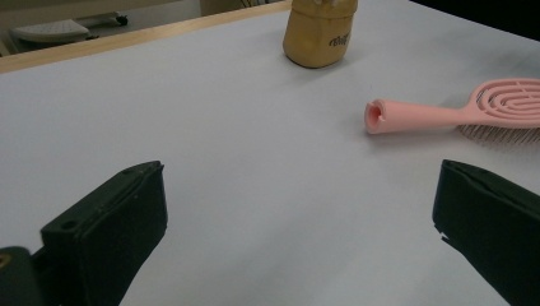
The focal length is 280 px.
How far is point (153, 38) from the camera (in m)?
0.41
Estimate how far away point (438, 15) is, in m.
0.52
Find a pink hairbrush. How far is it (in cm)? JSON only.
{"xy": [499, 114], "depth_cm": 24.6}
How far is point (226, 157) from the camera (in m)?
0.23
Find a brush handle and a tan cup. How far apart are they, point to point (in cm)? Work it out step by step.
Brush handle: pixel (390, 116), depth ≈ 23.1 cm
Tan cup: pixel (317, 35), depth ≈ 31.4 cm
Offset in the image plane ≈ 11.4 cm
Depth offset = 31.4 - 23.1 = 8.3 cm
Distance = √(offset in the image plane² + depth offset²) = √(11.4² + 8.3²) = 14.1 cm
